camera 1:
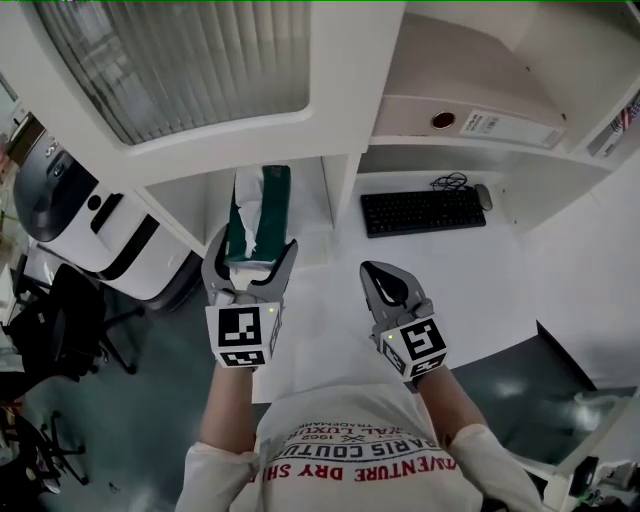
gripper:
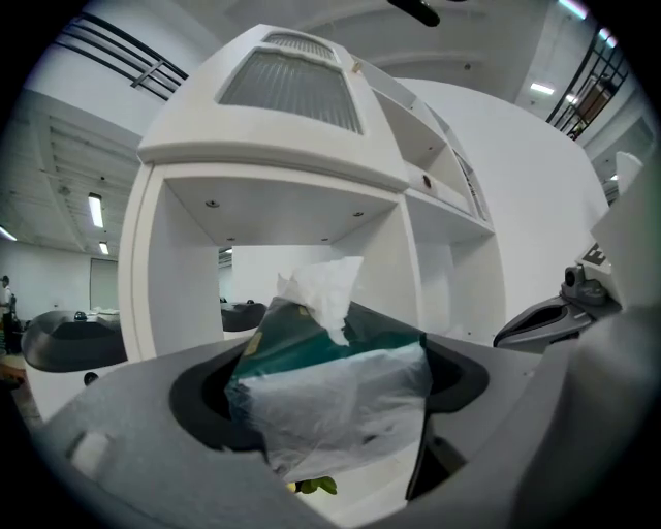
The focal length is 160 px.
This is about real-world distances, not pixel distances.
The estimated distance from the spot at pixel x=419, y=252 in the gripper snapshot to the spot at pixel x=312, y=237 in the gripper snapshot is 78.5 centimeters.
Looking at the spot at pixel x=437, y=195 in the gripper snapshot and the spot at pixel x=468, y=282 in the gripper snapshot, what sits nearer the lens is the spot at pixel x=437, y=195 in the gripper snapshot.
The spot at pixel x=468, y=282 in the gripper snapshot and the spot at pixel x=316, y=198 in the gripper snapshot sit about 84.2 centimeters from each other.
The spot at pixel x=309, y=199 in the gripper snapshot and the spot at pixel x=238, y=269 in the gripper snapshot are 142.2 centimeters apart.
